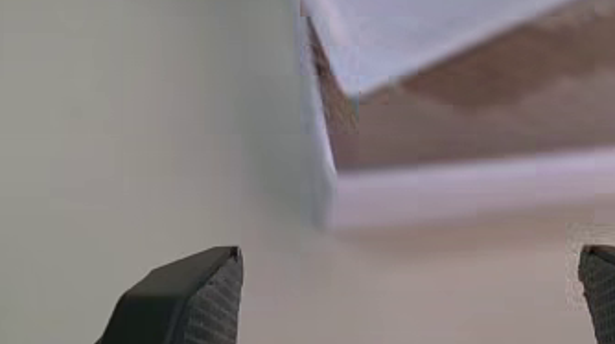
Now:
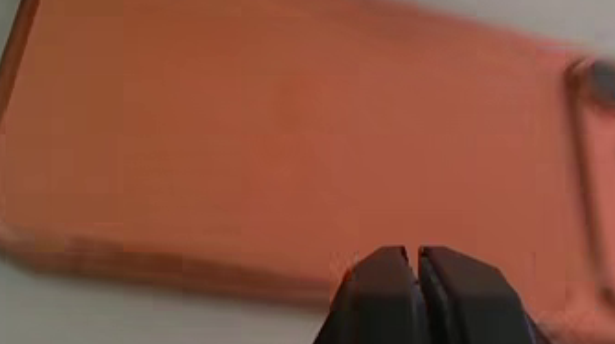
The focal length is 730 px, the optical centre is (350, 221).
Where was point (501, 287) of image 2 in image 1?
on the gripper
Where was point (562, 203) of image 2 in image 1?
out of view
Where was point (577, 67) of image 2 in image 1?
out of view
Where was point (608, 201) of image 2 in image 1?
out of view
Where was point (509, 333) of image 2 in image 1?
on the gripper
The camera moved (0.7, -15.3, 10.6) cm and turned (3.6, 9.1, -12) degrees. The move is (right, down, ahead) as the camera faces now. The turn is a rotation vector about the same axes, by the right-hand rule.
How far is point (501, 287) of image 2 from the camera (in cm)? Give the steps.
Match in image 1: it moves with the camera, so can't triangulate
Estimated depth ≈ 7.9 cm
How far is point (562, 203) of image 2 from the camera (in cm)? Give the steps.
Match in image 1: out of view, so can't triangulate
Estimated depth ≈ 17.1 cm
